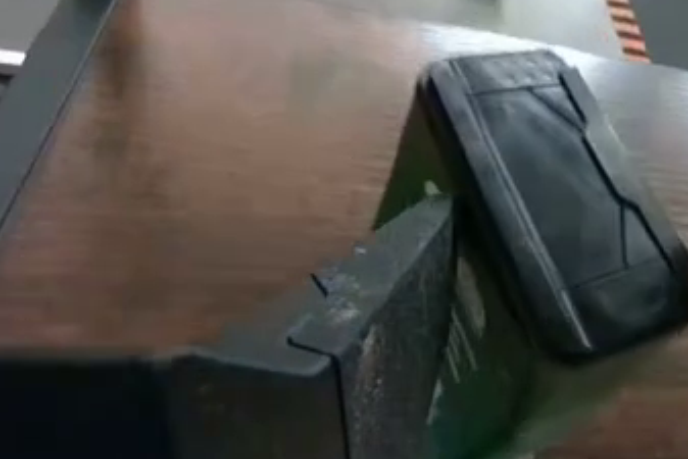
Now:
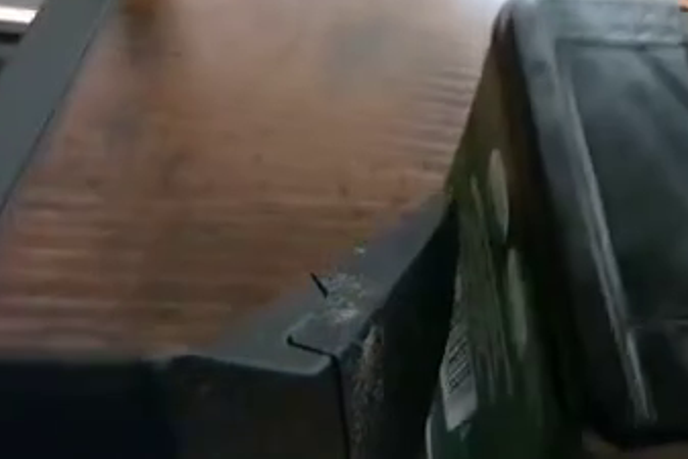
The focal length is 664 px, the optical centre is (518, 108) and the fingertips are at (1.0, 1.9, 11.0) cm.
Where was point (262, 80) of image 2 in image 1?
[231, 108]
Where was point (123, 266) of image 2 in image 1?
[116, 267]
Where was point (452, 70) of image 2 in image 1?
[397, 101]
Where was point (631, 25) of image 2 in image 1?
[519, 73]
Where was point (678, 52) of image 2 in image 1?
[557, 88]
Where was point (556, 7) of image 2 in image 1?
[464, 68]
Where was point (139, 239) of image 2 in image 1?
[129, 244]
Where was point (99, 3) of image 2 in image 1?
[84, 44]
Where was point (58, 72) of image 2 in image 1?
[50, 104]
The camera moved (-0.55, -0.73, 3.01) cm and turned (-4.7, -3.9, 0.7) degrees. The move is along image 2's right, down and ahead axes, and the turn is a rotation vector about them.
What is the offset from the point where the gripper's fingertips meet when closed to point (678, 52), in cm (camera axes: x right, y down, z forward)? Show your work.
Match in image 1: (557, 88)
Lens distortion: small
Corrected for the turn = (557, 88) rotated by (4.7, 3.9, -0.7) degrees = (602, 32)
Disparity in x = 602 - 678 = -76 px
Pixels from centre = 602 - 518 = 84 px
Depth = (focal length * move right - pixels from centre * move ahead) / disparity = (664 * (-0.55) - 84 * 3.01) / (-76) = (-365.2 - 252.84) / (-76) = -618.04 / (-76) = 8.1 cm
Right of the camera = (x - centre x) * depth / focal length = (678 - 518) * 8.1 / 664 = 2.0 cm
Down from the camera = (y - centre y) * depth / focal length = (52 - 108) * 8.1 / 664 = -0.7 cm
From the fingertips = (right, down, depth) - fingertips = (2.0, -0.7, 8.1) - (1.0, 1.9, 11.0) = (1.0, -2.6, -2.9) cm
Would closing now pinch that exact spot? no
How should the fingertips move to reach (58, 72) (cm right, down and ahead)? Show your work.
Match in image 1: (50, 104)
Lens distortion: small
Corrected for the turn = (50, 104) rotated by (4.7, 3.9, -0.7) degrees = (113, 56)
Disparity in x = 113 - 58 = 55 px
Pixels from centre = 113 - 518 = -405 px
Depth = (focal length * move right - pixels from centre * move ahead) / disparity = (664 * (-0.55) - (-405) * 3.01) / 55 = (-365.2 - (-1219.05)) / 55 = 853.85 / 55 = 15.5 cm
Right of the camera ~ -10.9 cm
Down from the camera ~ -0.9 cm
From the fingertips = (right, down, depth) - fingertips = (-10.9, -0.9, 15.5) - (1.0, 1.9, 11.0) = (-11.9, -2.8, 4.5) cm
Would closing now pinch that exact spot? no
